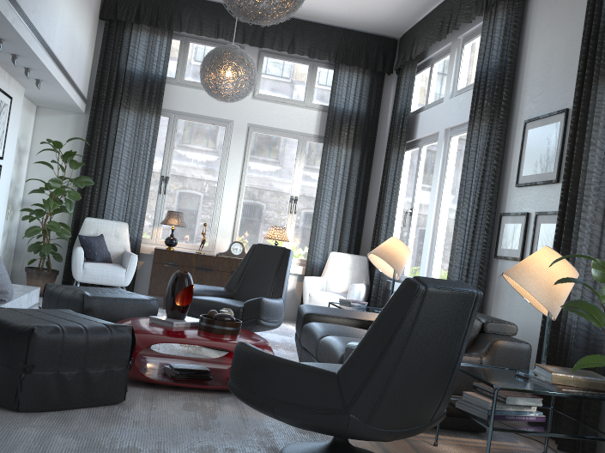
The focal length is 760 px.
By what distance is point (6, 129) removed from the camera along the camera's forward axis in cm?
636

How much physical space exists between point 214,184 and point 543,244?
446cm

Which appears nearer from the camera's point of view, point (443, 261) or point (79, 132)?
point (443, 261)

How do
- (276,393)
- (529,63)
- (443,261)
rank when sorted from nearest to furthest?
(276,393) → (529,63) → (443,261)

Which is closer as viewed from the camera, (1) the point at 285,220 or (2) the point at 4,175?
(2) the point at 4,175

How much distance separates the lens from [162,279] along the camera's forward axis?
7.76 meters

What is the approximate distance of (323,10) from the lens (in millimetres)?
7949

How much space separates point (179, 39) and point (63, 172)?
1.92 metres

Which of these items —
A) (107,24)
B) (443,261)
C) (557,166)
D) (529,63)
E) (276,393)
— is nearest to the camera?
(276,393)

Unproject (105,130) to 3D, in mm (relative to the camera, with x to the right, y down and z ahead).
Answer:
(-2044, -993, 7995)

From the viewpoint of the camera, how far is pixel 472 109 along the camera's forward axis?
596 centimetres

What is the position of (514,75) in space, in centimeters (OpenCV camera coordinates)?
(153, -110, 544)

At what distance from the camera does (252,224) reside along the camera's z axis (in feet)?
27.6

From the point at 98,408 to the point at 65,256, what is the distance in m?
4.86

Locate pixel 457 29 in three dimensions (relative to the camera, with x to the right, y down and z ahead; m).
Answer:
(1.35, -1.71, 6.55)

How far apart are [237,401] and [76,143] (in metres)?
4.94

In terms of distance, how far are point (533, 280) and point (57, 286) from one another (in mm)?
3153

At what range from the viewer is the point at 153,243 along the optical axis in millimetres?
8220

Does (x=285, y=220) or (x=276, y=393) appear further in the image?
(x=285, y=220)

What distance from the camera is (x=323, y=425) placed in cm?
276

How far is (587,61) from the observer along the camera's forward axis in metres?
4.31

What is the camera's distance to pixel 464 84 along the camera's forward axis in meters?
6.71

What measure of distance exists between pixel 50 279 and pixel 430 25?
4417 mm
